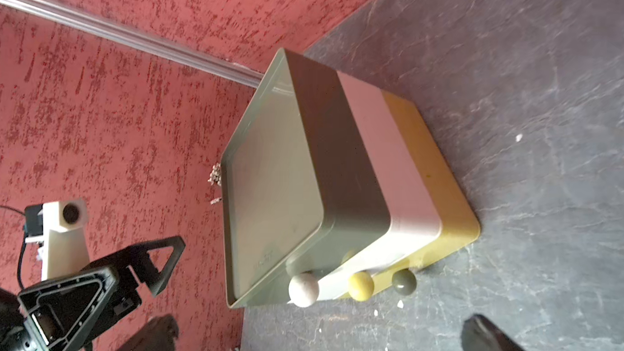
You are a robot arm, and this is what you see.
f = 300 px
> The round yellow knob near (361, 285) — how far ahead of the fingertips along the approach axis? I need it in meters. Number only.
0.167
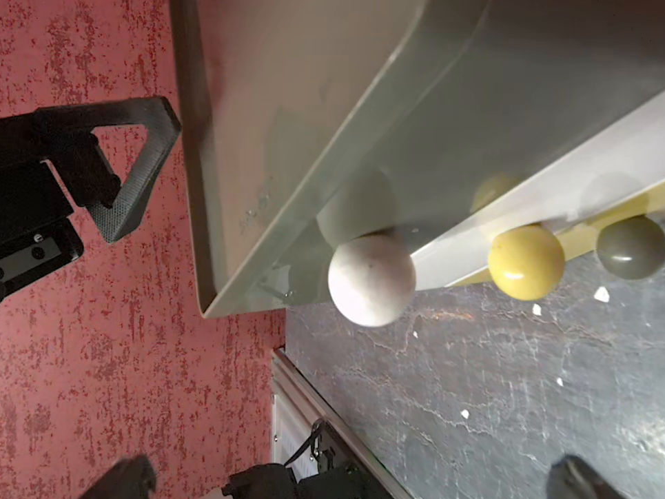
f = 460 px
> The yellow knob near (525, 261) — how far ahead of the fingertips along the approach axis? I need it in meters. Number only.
0.090
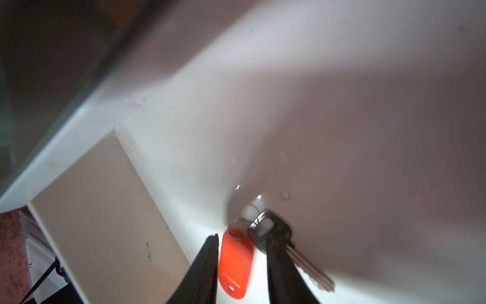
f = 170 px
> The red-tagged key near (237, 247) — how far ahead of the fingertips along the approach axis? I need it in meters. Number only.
0.005
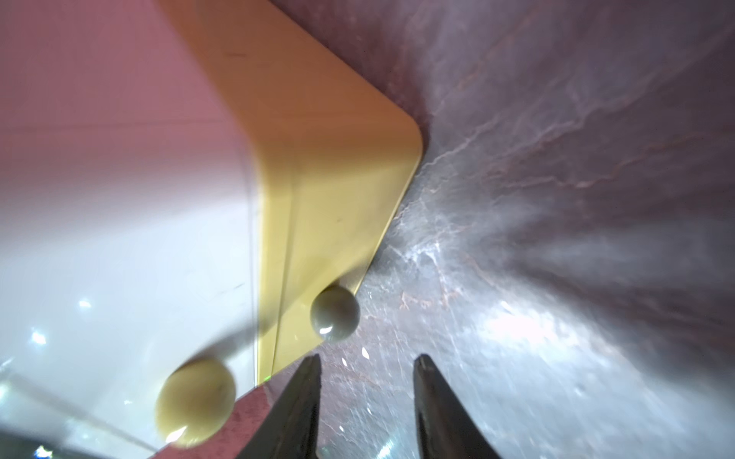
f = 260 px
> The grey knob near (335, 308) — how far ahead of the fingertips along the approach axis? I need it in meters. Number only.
0.042
